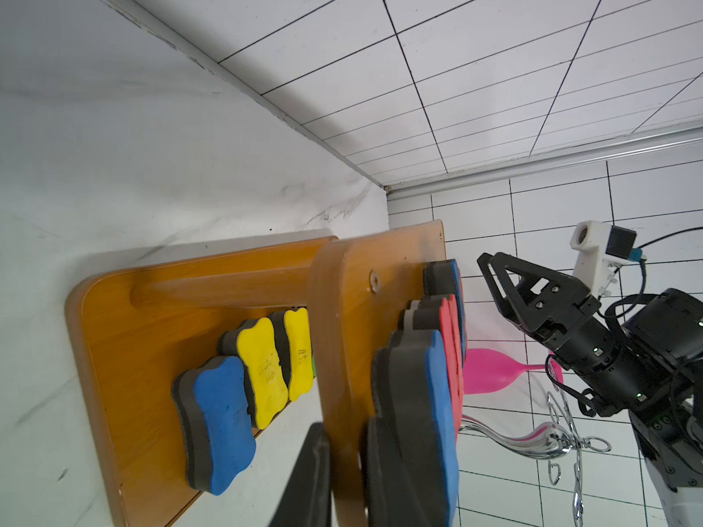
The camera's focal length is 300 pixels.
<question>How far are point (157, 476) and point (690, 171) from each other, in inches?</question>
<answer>33.1 in or so.</answer>
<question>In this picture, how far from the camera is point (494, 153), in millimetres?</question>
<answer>The camera is 584 mm from point (494, 153).</answer>
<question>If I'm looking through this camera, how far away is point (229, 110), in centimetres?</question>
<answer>I'd estimate 25.2 cm.</answer>
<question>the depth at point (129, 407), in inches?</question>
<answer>Point (129, 407) sits about 6.0 in away.</answer>
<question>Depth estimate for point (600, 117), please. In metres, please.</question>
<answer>It's roughly 0.471 m from the lens.</answer>
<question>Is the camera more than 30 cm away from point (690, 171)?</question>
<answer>yes</answer>
